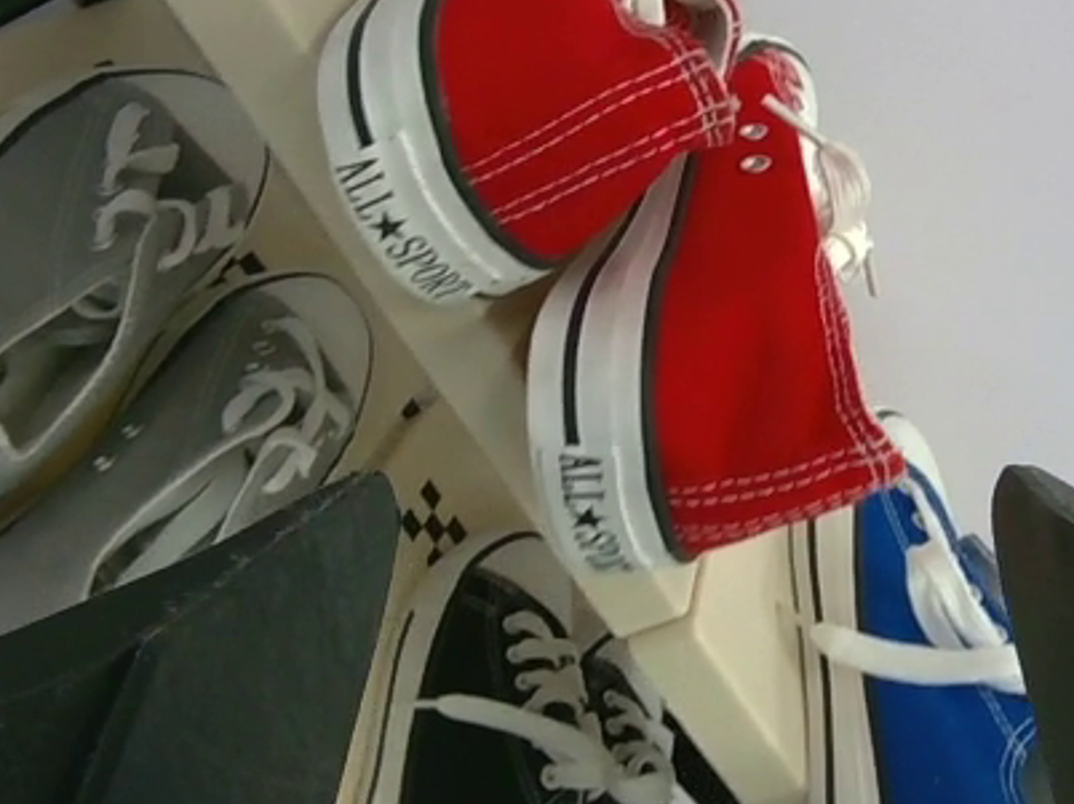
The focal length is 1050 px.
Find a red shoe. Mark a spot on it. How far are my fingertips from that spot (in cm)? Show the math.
Where the fingertips would meet: at (690, 496), depth ≈ 14.9 cm
Red shoe: at (698, 407), depth ≈ 21.2 cm
Ahead = object depth - fingertip depth = 21.2 - 14.9 = 6.3 cm
Right of the fingertips ≈ 0.2 cm
Down from the fingertips ≈ -1.0 cm
Straight-line distance = √(ahead² + right² + down²) = √(6.3² + 0.2² + (-1.0)²) = 6.4 cm
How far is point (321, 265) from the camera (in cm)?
49.3
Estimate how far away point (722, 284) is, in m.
0.225
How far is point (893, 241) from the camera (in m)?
0.491
